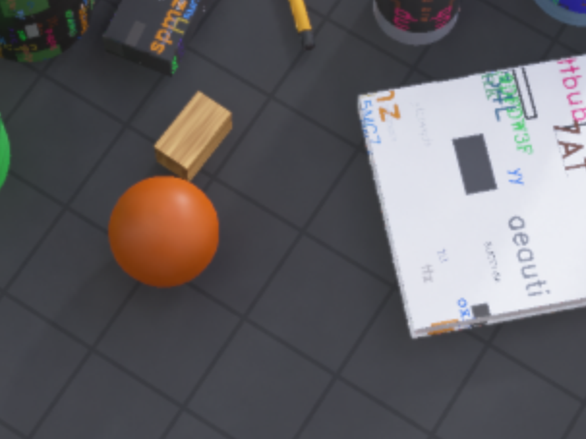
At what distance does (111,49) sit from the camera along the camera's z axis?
0.924 metres

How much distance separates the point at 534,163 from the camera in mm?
893

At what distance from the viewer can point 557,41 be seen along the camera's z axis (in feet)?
3.073

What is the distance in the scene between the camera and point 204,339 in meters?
0.875

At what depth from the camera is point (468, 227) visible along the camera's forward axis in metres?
0.881

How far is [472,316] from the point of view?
0.864 metres

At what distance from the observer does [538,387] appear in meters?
0.869
